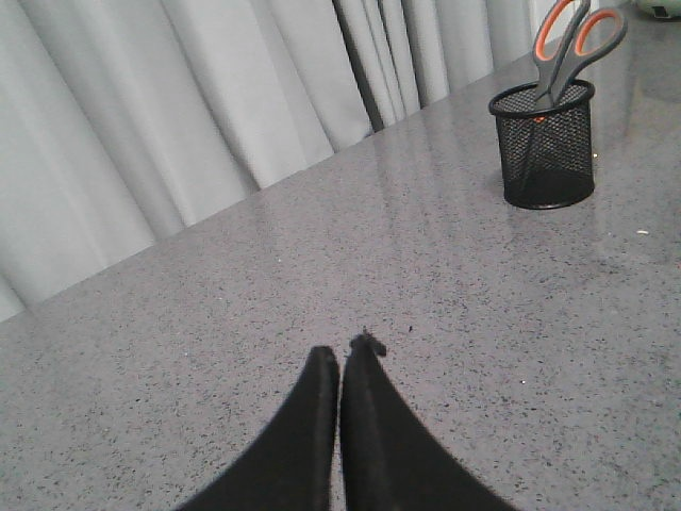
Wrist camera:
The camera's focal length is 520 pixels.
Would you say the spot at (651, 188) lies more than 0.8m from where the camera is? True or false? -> False
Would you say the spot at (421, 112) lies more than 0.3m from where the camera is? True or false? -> True
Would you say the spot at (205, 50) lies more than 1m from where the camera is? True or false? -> False
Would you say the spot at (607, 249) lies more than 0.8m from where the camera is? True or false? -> False
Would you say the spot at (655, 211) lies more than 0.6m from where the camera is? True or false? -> False
